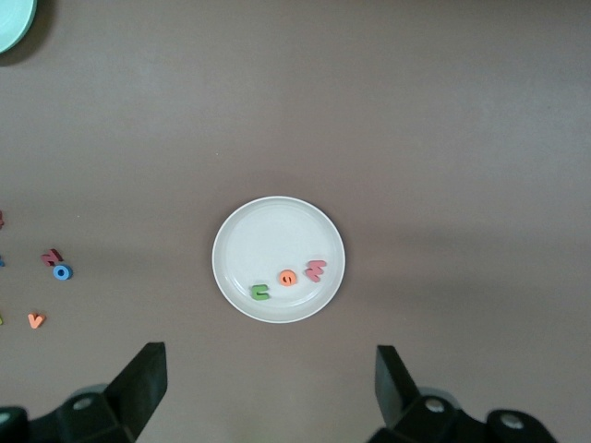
Could you tell me how far to the left or right the beige plate seen at (x=268, y=231) is from the fingers?
[A] 3.0 centimeters left
[B] 3.0 centimeters right
Answer:
[A] 3.0 centimeters left
How far to go forward till I'm level with the beige plate seen at (x=268, y=231)?
[A] 13.0 centimeters
[B] 22.3 centimeters
[C] 7.6 centimeters
[D] 38.2 centimeters
Answer:
[D] 38.2 centimeters
